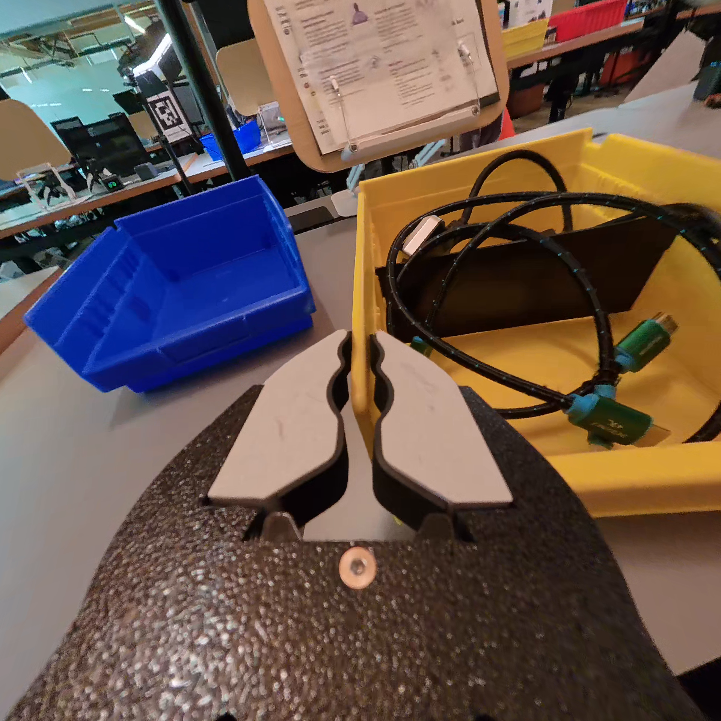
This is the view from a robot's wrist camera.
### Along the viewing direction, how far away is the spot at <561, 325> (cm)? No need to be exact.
24 cm.

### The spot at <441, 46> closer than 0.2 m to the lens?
No.

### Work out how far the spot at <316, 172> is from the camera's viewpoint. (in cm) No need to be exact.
171 cm.

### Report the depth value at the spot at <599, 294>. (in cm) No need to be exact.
22 cm.

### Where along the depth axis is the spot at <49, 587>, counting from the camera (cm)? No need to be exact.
18 cm.

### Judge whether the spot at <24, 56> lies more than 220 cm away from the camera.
Yes.

